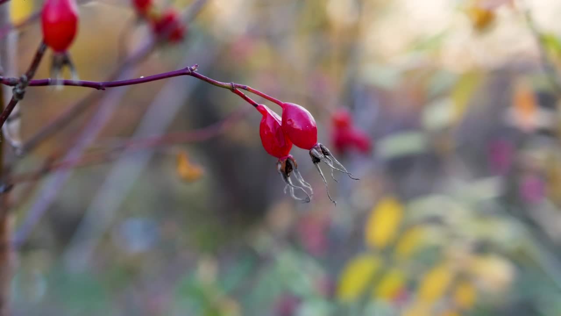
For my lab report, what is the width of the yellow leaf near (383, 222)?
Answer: 1.8 centimeters.
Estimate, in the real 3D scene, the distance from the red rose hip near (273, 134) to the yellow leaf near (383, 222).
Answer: 20.1 centimeters.
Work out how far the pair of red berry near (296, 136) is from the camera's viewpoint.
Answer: 18.5 centimeters.
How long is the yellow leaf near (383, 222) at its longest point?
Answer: 3.1 centimeters.
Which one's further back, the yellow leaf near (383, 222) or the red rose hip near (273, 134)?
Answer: The yellow leaf.
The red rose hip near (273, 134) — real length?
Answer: 1.7 centimeters.
